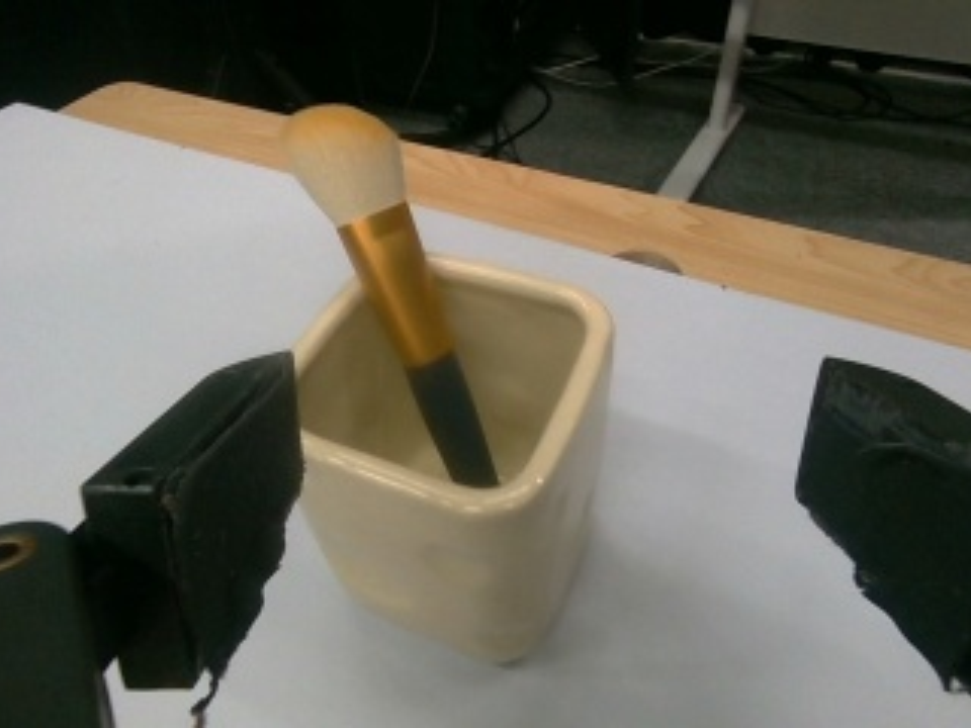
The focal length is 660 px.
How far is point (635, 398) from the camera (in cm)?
30.4
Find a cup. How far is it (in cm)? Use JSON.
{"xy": [450, 553], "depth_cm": 16.3}
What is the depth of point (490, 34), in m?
1.60
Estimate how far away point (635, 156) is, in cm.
162.1
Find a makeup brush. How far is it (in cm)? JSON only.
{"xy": [341, 144], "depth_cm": 17.6}
